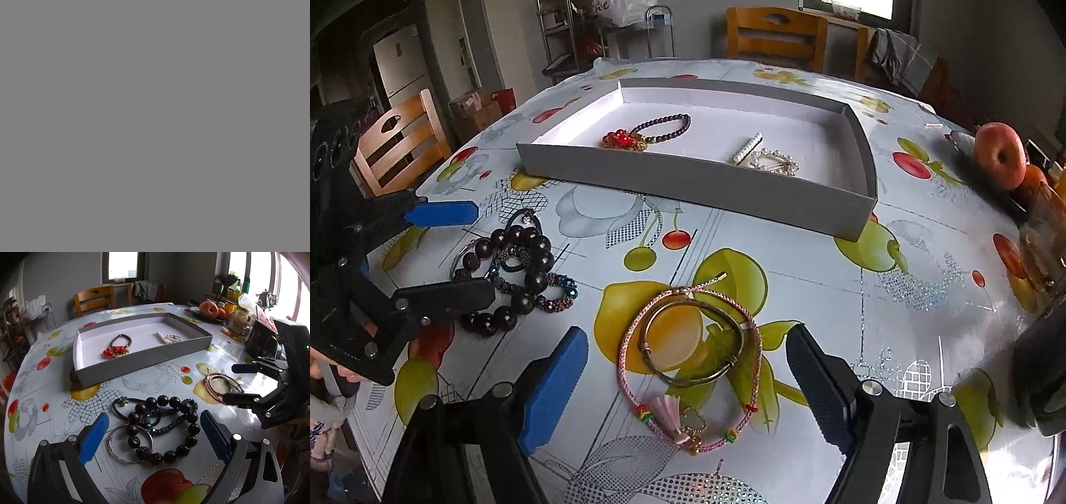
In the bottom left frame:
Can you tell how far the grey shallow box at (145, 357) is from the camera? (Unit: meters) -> about 0.189 meters
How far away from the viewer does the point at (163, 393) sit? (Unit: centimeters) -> about 17.3 centimeters
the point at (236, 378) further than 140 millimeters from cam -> yes
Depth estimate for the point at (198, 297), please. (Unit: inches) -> about 38.3 inches
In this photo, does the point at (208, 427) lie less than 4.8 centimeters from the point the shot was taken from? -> no
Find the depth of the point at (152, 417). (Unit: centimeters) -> about 14.5 centimeters
